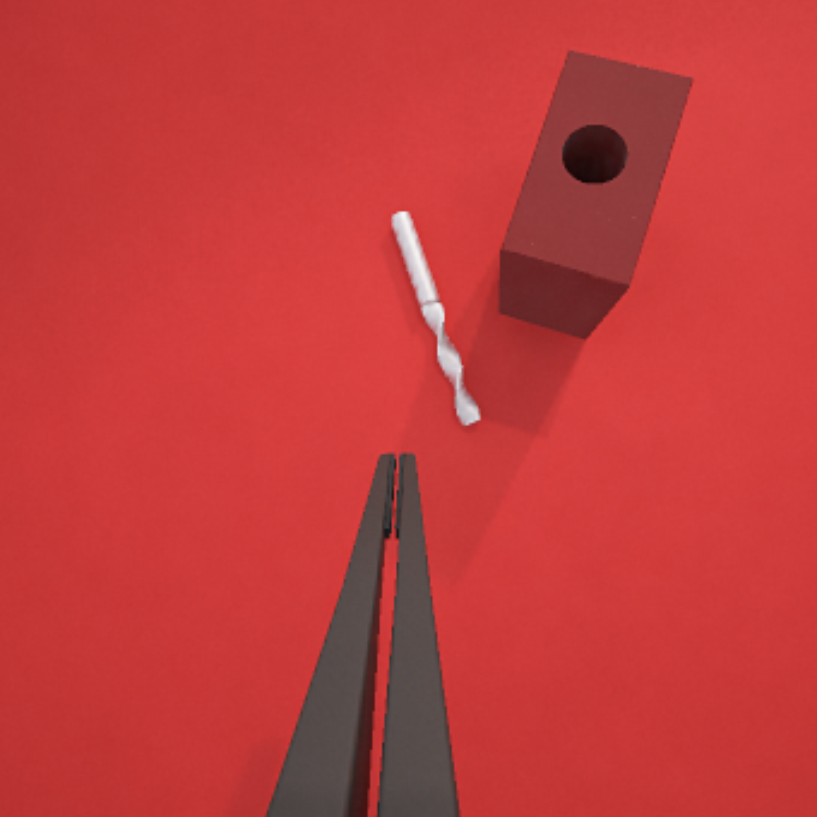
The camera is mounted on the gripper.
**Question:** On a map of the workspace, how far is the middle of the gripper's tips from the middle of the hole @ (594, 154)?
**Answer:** 4 inches.

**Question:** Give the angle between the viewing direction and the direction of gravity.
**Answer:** 11°.

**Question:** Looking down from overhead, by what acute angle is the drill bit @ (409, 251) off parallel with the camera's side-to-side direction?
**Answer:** 72°.

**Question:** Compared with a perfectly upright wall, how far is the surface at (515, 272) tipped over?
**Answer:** 0°.

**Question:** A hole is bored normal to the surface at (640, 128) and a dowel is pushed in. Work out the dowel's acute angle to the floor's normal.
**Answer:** 0°.

